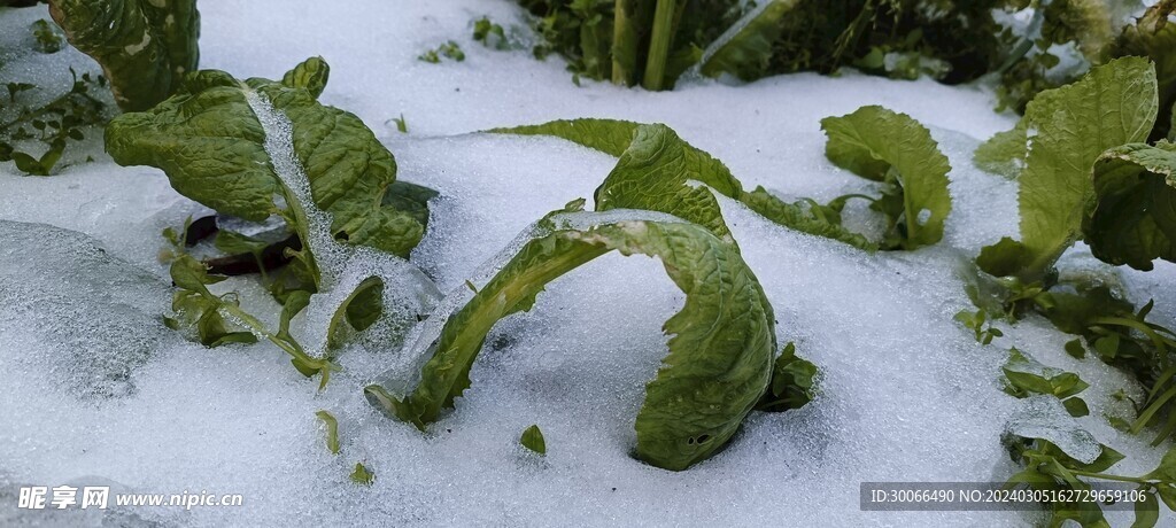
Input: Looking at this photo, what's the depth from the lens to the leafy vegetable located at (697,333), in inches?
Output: 23.1
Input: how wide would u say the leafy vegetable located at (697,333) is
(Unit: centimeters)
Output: 11.5
